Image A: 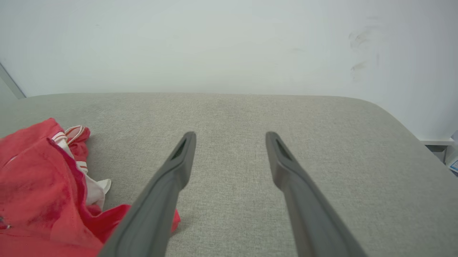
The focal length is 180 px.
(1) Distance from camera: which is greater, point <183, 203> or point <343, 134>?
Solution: point <343, 134>
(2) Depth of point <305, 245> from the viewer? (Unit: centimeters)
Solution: 5.8 centimetres
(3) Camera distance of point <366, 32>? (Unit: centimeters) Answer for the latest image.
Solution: 49.2 centimetres
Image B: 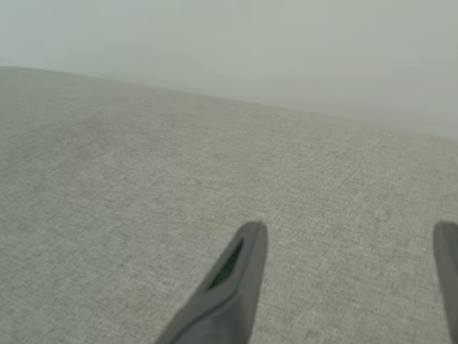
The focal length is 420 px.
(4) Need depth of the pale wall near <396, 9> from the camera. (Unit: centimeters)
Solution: 41.8 centimetres
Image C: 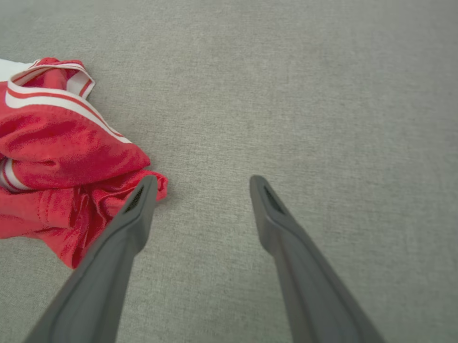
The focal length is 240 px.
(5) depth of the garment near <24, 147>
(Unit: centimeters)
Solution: 11.9 centimetres
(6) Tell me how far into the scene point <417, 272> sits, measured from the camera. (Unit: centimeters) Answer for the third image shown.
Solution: 15.7 centimetres
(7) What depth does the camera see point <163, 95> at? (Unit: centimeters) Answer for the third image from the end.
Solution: 46.9 centimetres
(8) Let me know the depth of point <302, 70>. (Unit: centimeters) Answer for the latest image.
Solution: 22.4 centimetres
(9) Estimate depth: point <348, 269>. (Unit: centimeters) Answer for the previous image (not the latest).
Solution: 18.0 centimetres
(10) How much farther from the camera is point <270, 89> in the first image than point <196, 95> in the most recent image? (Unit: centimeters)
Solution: 41.7 centimetres
